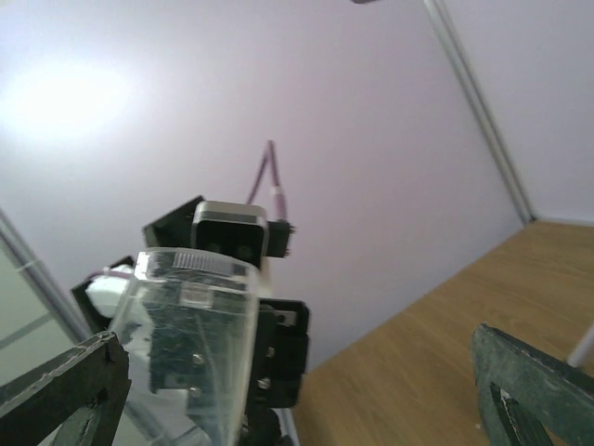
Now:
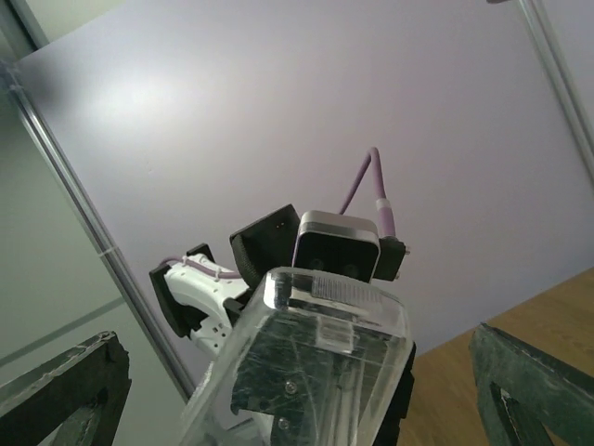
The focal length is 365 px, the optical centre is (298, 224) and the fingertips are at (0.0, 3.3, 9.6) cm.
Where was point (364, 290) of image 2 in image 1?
[219, 259]
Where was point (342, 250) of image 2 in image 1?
[235, 234]
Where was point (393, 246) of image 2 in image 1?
[280, 227]
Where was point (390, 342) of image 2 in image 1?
[241, 296]
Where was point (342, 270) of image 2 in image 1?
[235, 251]
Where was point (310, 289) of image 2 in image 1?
[172, 261]
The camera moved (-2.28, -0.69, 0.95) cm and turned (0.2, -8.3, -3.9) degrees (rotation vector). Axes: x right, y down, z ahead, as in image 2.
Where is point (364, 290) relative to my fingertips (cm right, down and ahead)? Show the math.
In image 1: (219, 259)
Lens distortion: small
With the camera's turn undone = (219, 259) rotated by (-0.2, 8.3, 3.9) degrees = (271, 256)
Shift in x = 271 − 364 = -93 px
Pixels from centre = 271 − 298 = -27 px
Depth = (focal length × move right − pixels from centre × move ahead) / shift = (365 × (-2.28) − (-27) × 0.95) / (-93) = (-832.2 − (-25.65)) / (-93) = -806.55 / (-93) = 8.7 cm
Right of the camera = (x − centre x) × depth / focal length = (364 − 298) × 8.7 / 365 = 1.6 cm
Down from the camera = (y − centre y) × depth / focal length = (290 − 224) × 8.7 / 365 = 1.6 cm
From the fingertips = (right, down, depth) − fingertips = (1.6, 1.6, 8.7) − (0.0, 3.3, 9.6) = (1.6, -1.7, -0.9) cm
Between the fingers? no
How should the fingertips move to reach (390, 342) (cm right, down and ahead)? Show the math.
In image 1: (241, 296)
Lens distortion: small
With the camera's turn undone = (241, 296) rotated by (-0.2, 8.3, 3.9) degrees = (290, 294)
Shift in x = 290 − 390 = -100 px
Pixels from centre = 290 − 298 = -8 px
Depth = (focal length × move right − pixels from centre × move ahead) / shift = (365 × (-2.28) − (-8) × 0.95) / (-100) = (-832.2 − (-7.6)) / (-100) = -824.6 / (-100) = 8.2 cm
Right of the camera = (x − centre x) × depth / focal length = (390 − 298) × 8.2 / 365 = 2.1 cm
Down from the camera = (y − centre y) × depth / focal length = (342 − 224) × 8.2 / 365 = 2.7 cm
From the fingertips = (right, down, depth) − fingertips = (2.1, 2.7, 8.2) − (0.0, 3.3, 9.6) = (2.1, -0.6, -1.4) cm
Between the fingers? maybe
